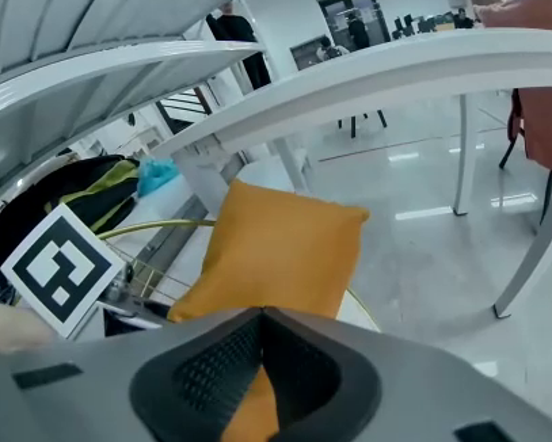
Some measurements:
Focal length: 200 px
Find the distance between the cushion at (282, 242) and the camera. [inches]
8 inches.
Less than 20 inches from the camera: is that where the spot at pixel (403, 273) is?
No
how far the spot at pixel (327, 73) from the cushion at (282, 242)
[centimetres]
I'd say 19 centimetres.
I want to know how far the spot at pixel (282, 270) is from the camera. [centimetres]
About 18 centimetres.
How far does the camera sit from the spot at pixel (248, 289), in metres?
0.17 metres from the camera.
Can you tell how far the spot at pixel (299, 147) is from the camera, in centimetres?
That's 167 centimetres.
